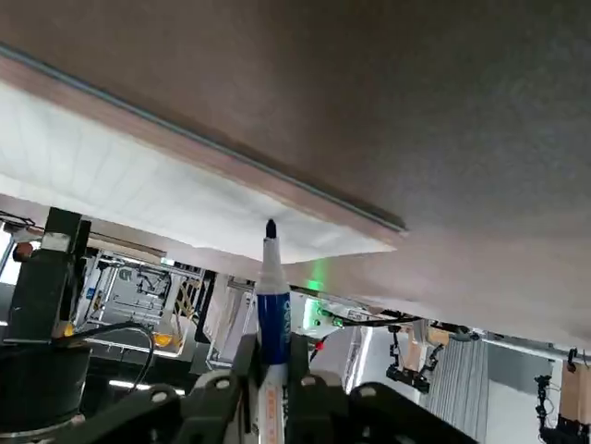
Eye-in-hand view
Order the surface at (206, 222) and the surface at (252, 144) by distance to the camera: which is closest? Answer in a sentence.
I'd say the surface at (252, 144).
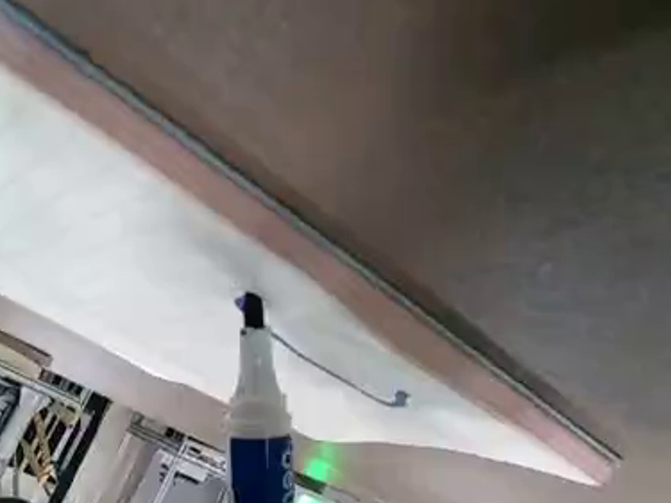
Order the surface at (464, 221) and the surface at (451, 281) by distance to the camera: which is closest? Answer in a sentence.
I'd say the surface at (464, 221).
